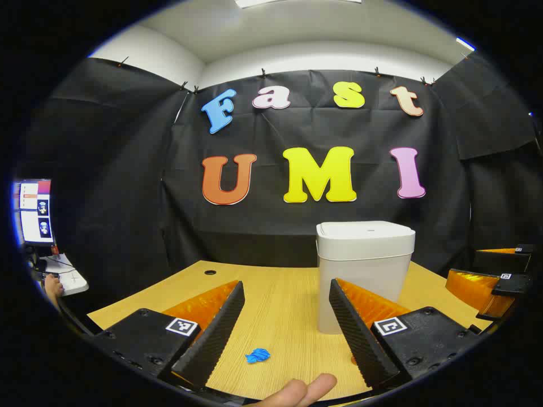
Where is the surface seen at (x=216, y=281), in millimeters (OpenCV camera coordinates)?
(-210, 325, 593)

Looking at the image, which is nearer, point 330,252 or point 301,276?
point 330,252

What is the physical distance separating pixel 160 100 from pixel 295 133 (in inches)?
34.75

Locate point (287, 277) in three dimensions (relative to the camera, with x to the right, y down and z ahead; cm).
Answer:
(5.7, 32.4, 64.4)

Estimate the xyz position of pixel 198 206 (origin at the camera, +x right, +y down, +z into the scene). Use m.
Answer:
(-0.378, 0.013, 0.877)

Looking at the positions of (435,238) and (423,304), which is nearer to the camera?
(423,304)

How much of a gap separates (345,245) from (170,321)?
0.263 m

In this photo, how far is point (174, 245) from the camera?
0.885 metres

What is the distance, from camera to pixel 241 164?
87.3 centimetres

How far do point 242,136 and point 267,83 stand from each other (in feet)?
1.537

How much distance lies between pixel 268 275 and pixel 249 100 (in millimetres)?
1041

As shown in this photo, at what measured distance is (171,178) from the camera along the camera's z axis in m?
0.895

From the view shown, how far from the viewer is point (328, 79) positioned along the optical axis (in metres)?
0.818

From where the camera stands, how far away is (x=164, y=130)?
87.0 cm

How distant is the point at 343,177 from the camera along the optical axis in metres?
0.794

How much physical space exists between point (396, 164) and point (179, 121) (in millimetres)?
1284

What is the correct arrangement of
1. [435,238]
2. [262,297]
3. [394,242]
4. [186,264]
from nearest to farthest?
[394,242] → [262,297] → [435,238] → [186,264]

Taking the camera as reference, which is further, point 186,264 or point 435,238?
point 186,264

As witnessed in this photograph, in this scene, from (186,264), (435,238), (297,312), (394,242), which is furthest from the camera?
(186,264)

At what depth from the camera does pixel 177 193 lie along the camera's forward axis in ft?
2.900

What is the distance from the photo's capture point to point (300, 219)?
80.9 centimetres

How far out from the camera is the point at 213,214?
86.4 centimetres

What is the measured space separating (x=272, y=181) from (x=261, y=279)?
1.624ft
